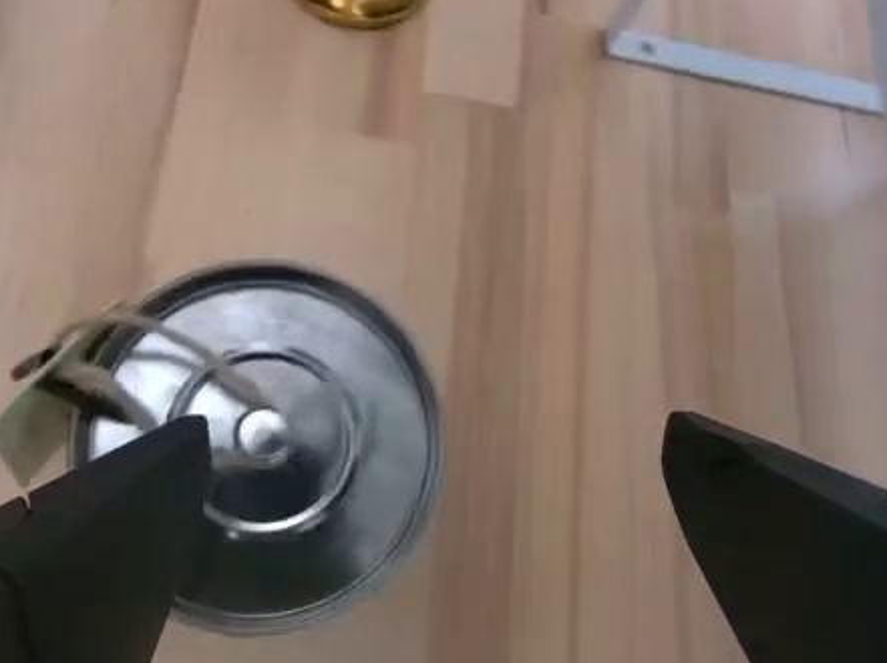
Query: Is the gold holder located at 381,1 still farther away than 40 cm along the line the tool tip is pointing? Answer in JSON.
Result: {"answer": false}
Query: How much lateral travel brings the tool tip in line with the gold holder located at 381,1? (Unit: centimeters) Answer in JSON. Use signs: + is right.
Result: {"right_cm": -1.0}
